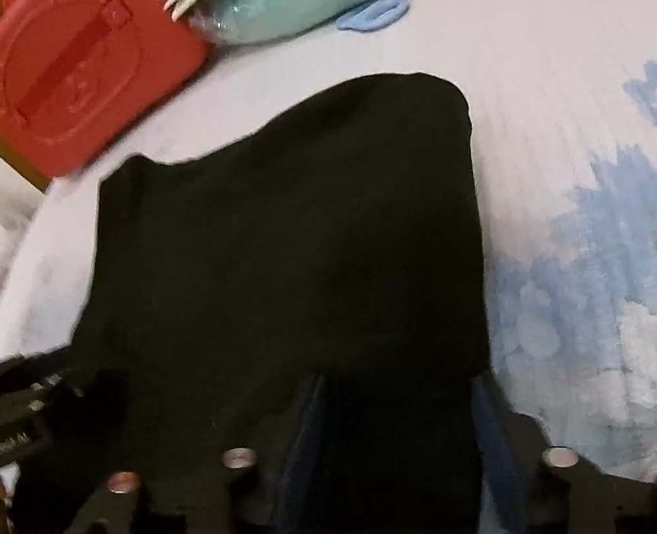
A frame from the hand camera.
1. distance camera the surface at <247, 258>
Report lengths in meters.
Approx. 0.174 meters.
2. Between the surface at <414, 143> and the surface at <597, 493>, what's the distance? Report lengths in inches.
Approx. 4.9 inches.
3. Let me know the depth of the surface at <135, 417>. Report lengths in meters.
Approx. 0.184 meters.
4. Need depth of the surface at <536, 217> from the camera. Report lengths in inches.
Approx. 5.5 inches.
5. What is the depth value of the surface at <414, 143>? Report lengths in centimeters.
Approx. 14.0 centimeters.
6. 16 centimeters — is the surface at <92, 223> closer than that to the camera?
No.
